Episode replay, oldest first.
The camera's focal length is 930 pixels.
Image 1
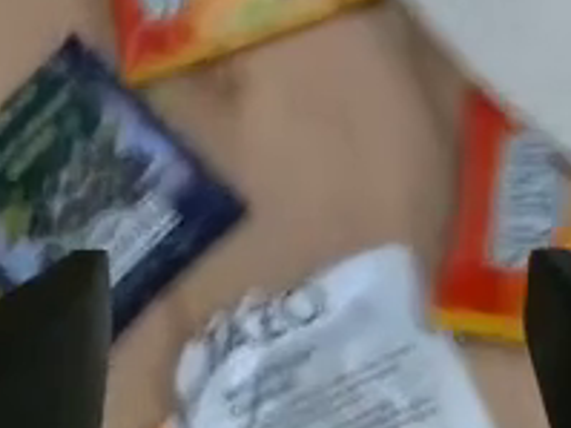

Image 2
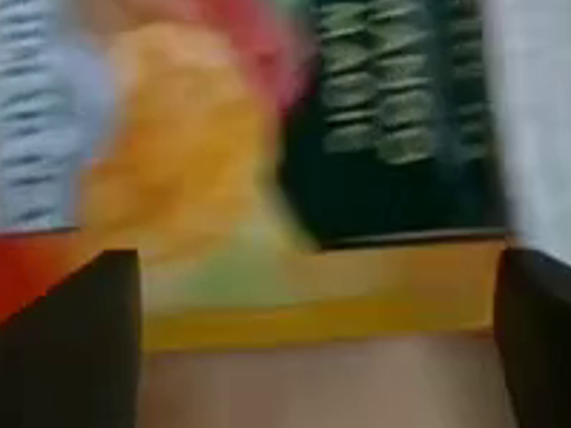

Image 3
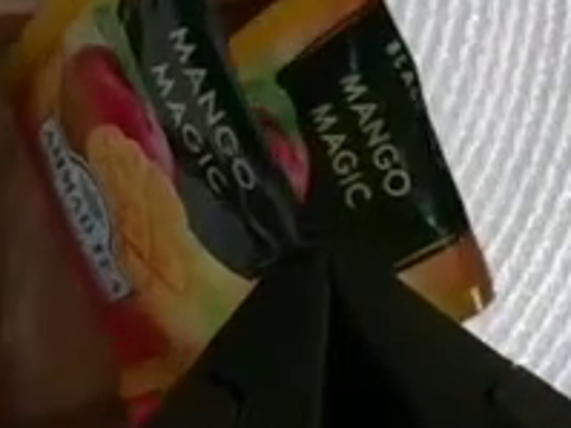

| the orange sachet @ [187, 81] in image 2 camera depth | 0.12m |
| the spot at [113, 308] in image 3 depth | 0.15m |
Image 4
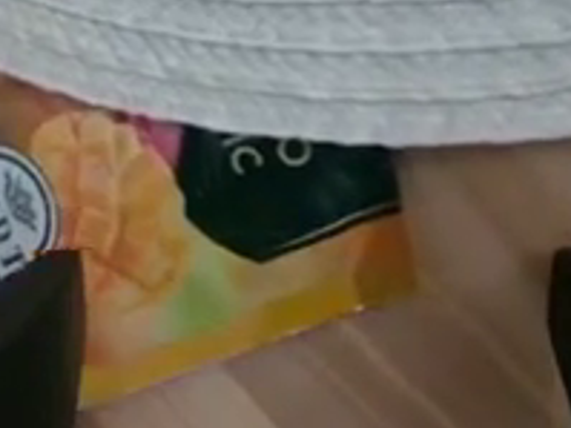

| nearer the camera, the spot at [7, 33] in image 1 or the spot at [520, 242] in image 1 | the spot at [520, 242] in image 1 |
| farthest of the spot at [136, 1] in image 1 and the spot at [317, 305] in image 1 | the spot at [136, 1] in image 1 |
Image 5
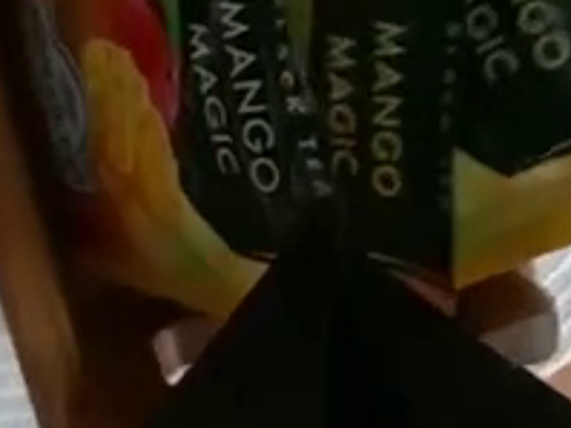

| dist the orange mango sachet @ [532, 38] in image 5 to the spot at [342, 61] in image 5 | 0.02m |
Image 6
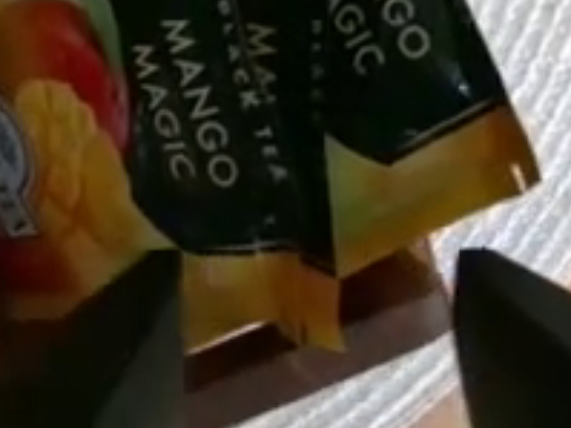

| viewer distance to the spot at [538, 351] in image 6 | 0.08m |
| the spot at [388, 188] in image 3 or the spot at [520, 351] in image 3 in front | the spot at [388, 188] in image 3 |
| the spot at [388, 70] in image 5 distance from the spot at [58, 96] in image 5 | 0.05m |
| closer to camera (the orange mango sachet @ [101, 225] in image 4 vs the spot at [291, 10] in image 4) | the spot at [291, 10] in image 4 |
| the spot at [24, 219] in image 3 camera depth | 0.17m |
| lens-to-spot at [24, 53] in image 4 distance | 0.14m |
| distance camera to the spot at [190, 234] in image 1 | 0.25m |
